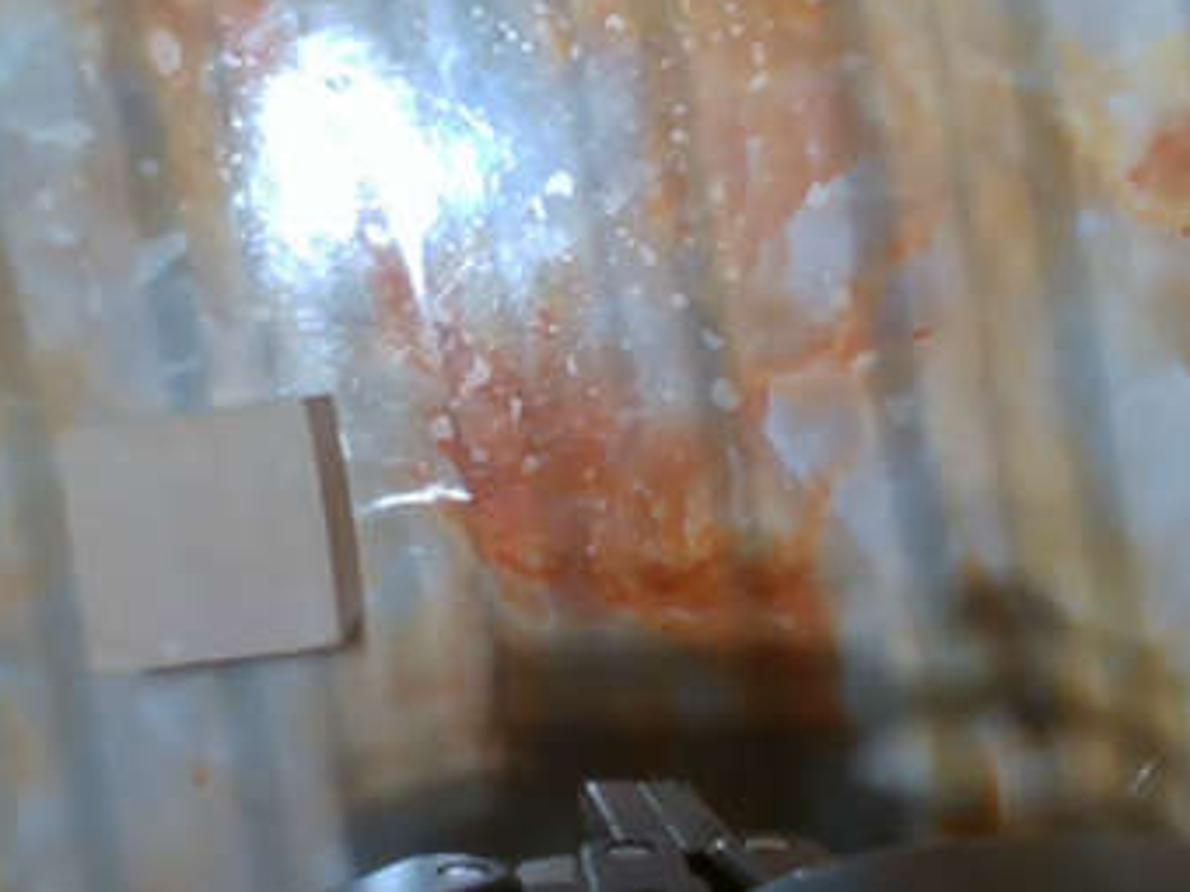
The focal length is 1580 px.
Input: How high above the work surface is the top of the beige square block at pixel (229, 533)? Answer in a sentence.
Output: The top of the beige square block at pixel (229, 533) is 60mm above the work surface.
